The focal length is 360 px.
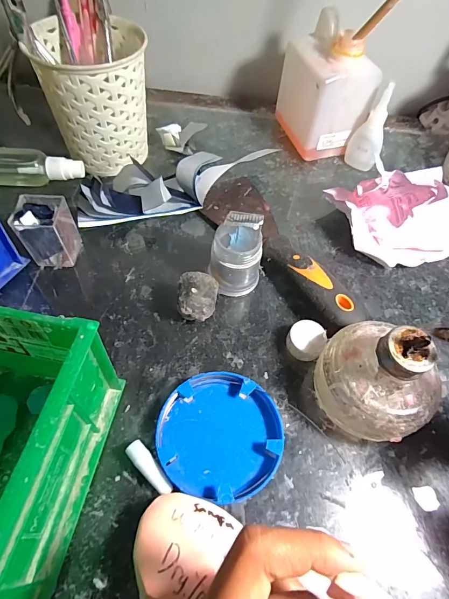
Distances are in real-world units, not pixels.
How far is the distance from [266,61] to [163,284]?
342 millimetres

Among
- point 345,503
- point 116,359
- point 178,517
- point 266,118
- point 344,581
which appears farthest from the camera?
point 266,118

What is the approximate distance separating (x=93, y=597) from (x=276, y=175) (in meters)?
0.386

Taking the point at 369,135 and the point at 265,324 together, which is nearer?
the point at 265,324

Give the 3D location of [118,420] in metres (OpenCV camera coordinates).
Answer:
(-0.072, 0.082, 0.243)

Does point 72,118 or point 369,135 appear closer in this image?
point 72,118

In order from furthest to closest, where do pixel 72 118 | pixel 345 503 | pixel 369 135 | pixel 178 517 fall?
pixel 369 135, pixel 72 118, pixel 345 503, pixel 178 517

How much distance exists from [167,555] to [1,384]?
0.159 metres

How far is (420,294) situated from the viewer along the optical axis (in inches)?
12.66

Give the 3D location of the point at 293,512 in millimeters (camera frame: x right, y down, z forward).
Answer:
(42, 131, 222)

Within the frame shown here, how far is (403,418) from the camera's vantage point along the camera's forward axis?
0.713 ft

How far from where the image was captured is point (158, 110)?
448 mm

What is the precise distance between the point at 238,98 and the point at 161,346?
385 millimetres

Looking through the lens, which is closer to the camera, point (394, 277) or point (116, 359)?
point (116, 359)

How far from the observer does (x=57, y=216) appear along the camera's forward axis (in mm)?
277

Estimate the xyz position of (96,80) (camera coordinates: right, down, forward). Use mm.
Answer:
(-104, -179, 294)

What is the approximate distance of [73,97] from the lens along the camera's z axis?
0.303 meters

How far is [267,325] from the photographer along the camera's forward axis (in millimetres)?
294

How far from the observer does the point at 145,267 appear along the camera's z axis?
31.7 cm

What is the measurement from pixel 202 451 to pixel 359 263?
0.221m

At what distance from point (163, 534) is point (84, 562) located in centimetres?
5.5

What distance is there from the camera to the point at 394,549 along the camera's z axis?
21.8cm

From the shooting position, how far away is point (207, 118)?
17.59 inches
